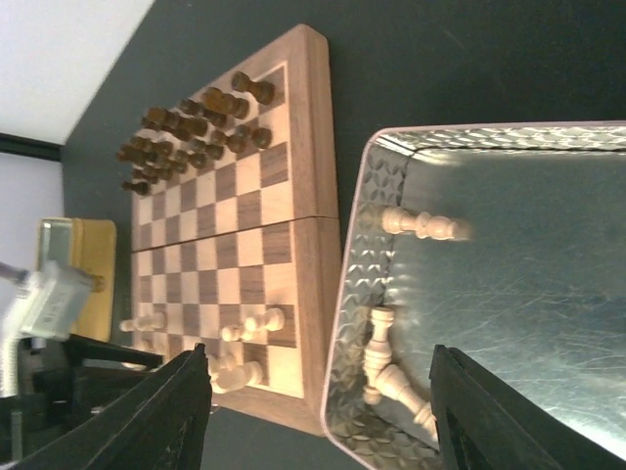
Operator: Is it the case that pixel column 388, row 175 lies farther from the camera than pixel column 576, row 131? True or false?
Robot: true
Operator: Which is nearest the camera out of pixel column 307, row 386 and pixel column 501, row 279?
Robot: pixel column 501, row 279
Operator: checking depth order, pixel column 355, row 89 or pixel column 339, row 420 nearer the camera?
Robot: pixel column 339, row 420
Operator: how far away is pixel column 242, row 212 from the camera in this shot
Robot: approx. 309 mm
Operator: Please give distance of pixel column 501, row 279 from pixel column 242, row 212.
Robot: approx. 195 mm
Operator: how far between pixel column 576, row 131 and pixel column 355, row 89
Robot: approx. 155 mm
